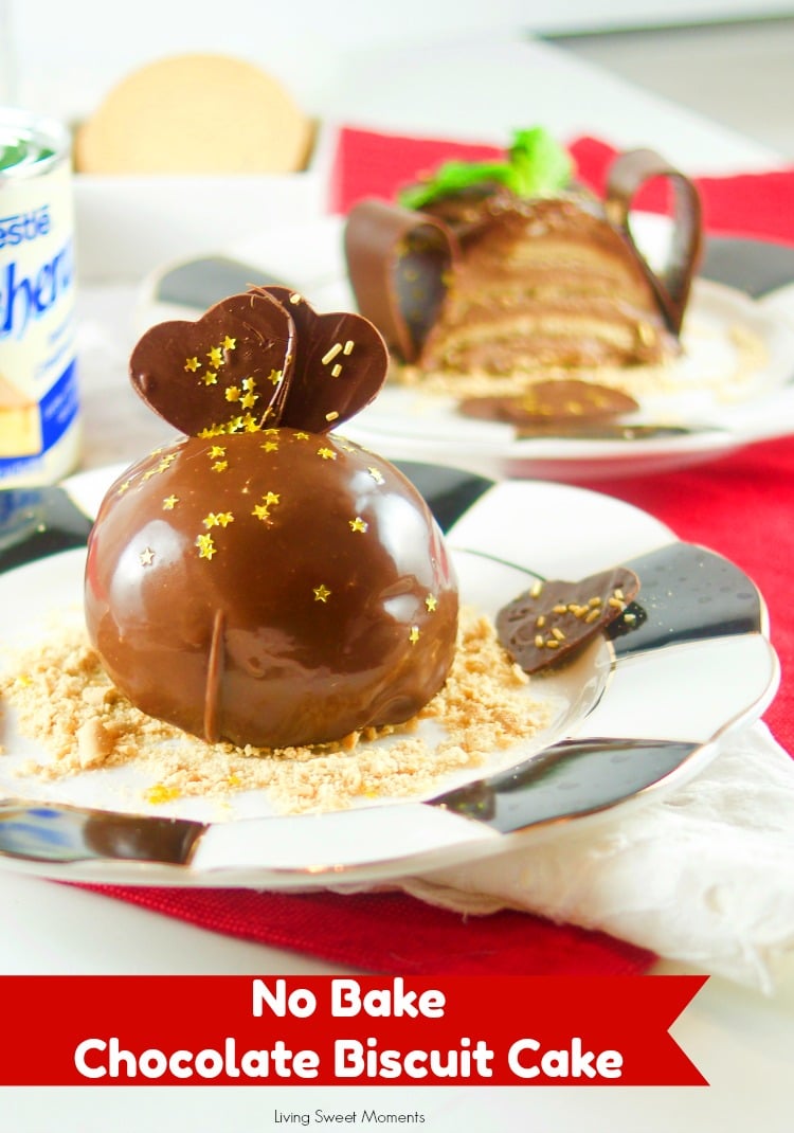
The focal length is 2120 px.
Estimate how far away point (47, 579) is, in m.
0.49
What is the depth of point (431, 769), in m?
0.42
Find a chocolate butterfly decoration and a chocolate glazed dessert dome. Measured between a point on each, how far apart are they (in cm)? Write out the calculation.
Chocolate butterfly decoration: pixel (259, 366), depth: about 43.6 cm
Chocolate glazed dessert dome: pixel (269, 539), depth: about 41.7 cm
Offset across the image: about 3.6 cm
Depth offset = 43.6 - 41.7 = 1.9 cm
Distance = sqrt(offset across the image^2 + depth offset^2) = sqrt(3.6^2 + 1.9^2) = 4.1 cm
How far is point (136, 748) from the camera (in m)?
0.42
